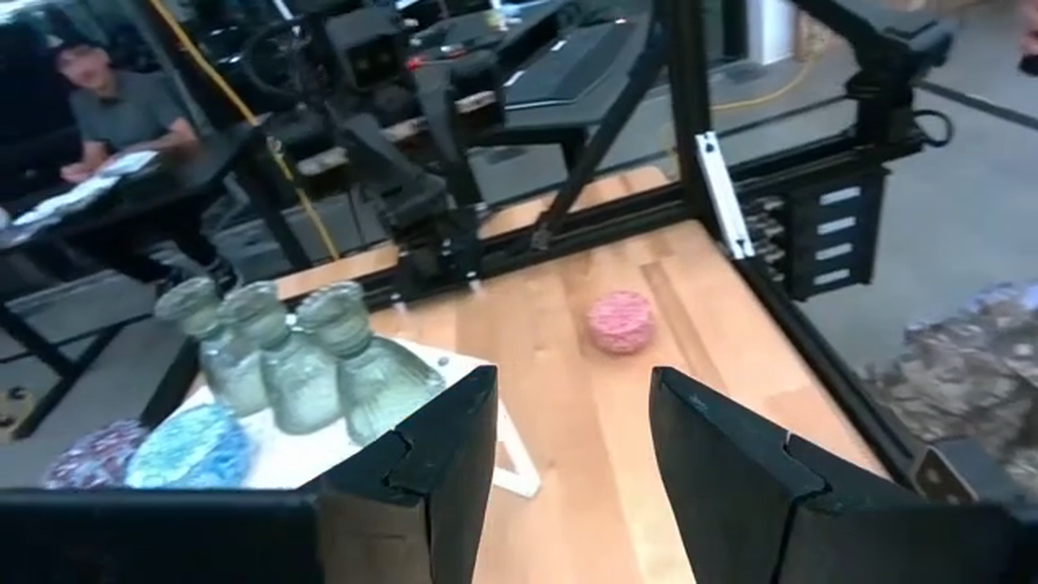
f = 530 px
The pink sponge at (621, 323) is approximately 6.2 centimetres in width.
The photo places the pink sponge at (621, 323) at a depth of 51.9 centimetres.
